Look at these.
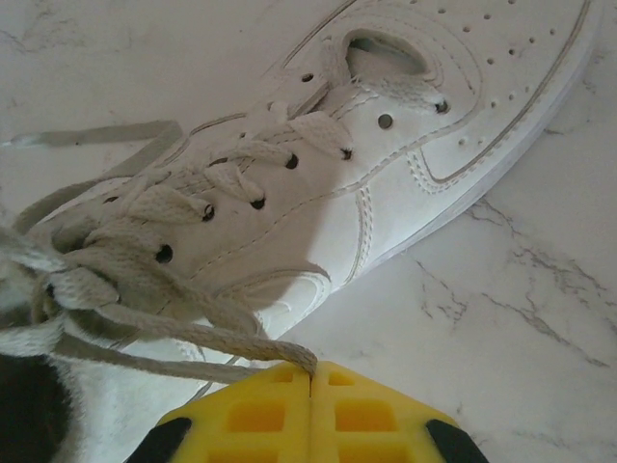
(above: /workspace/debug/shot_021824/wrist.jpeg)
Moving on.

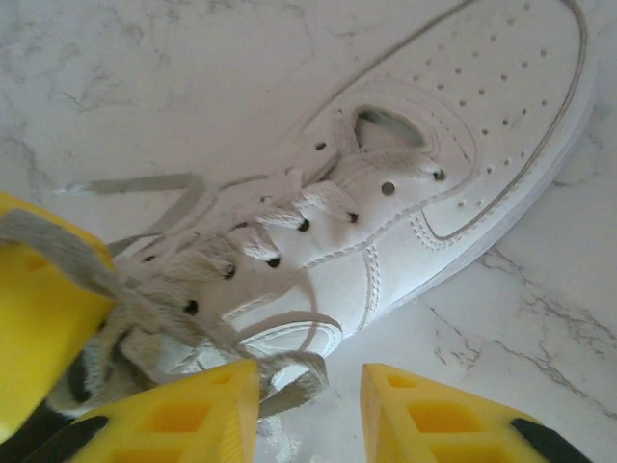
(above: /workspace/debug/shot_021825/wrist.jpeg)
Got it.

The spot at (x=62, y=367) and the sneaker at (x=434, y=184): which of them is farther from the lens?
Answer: the sneaker at (x=434, y=184)
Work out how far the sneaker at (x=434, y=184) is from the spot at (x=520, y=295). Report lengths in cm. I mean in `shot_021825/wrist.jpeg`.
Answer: about 7.9 cm
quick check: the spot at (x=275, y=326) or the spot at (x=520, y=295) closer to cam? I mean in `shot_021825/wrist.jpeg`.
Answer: the spot at (x=275, y=326)
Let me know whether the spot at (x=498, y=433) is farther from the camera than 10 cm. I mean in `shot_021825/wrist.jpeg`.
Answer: no
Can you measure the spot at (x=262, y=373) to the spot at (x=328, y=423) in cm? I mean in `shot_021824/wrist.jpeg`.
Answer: about 2.2 cm
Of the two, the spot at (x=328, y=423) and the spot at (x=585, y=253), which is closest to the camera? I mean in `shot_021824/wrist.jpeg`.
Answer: the spot at (x=328, y=423)
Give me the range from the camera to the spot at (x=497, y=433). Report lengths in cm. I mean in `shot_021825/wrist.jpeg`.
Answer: about 6.1 cm
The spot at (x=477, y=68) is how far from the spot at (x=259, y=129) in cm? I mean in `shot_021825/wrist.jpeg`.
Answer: about 12.9 cm
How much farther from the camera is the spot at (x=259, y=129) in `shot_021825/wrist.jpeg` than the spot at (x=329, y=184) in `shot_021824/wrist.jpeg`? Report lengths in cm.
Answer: 12.0 cm
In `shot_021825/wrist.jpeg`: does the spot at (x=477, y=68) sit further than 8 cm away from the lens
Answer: yes
